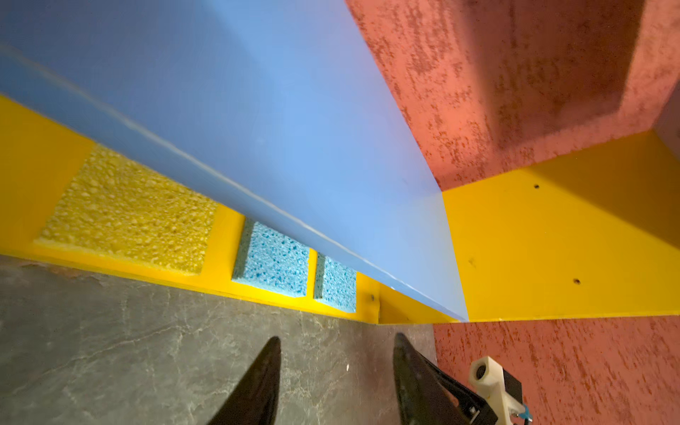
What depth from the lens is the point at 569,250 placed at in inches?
11.88

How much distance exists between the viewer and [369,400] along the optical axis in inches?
13.38

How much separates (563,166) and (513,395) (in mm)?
291

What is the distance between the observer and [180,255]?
0.510 ft

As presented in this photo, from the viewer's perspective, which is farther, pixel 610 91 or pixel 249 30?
pixel 610 91

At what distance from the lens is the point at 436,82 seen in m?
0.32

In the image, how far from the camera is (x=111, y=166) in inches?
5.35

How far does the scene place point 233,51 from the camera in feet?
0.25

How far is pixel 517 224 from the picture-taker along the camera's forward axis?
34.6 centimetres

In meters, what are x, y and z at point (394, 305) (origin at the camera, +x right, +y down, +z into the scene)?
(0.095, 0.149, 0.401)

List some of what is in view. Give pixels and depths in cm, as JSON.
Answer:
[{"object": "yellow sponge", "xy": [128, 209], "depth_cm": 13.8}]

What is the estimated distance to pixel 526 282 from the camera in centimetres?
31.4

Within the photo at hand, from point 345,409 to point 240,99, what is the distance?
0.34 meters

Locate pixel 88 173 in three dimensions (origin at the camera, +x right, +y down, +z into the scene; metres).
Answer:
(-0.134, -0.019, 0.128)

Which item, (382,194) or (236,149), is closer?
(236,149)

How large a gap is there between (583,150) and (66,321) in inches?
21.47

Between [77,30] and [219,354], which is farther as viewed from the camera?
[219,354]

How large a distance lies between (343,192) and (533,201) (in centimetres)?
36.2
